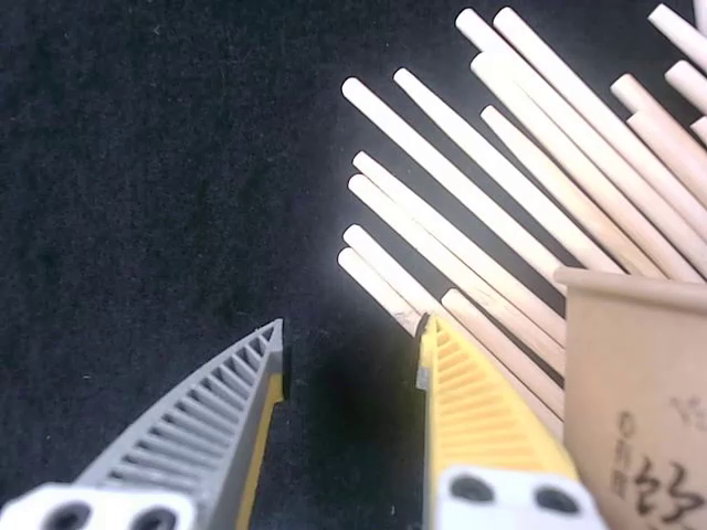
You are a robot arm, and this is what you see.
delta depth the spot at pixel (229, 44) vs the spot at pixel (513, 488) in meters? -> about 0.091m
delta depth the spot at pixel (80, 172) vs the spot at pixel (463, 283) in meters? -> about 0.029m
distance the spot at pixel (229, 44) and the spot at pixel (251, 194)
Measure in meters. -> about 0.052m
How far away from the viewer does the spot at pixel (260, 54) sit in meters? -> about 0.163m
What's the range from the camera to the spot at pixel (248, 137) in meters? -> about 0.159m
